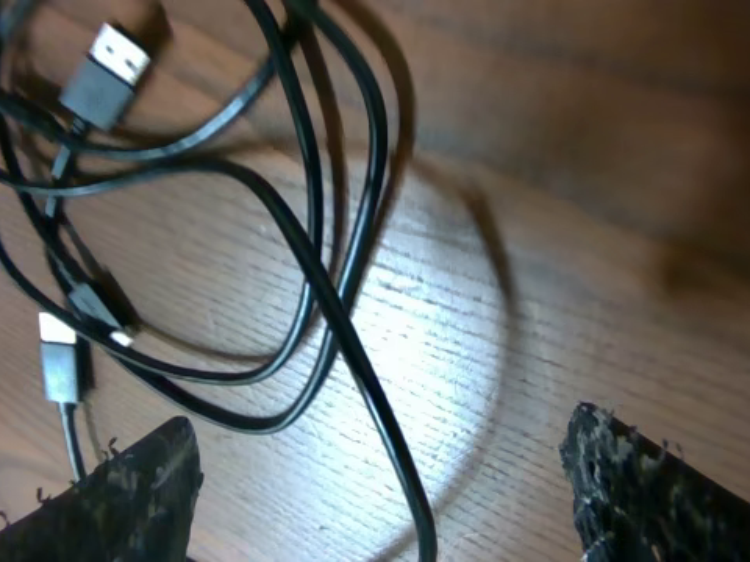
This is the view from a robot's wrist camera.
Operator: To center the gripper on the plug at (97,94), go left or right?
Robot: Left
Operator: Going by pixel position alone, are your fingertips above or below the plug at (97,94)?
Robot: Below
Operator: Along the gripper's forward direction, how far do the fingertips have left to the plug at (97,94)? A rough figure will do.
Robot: 3 in
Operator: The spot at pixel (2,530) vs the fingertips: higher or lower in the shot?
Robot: Lower
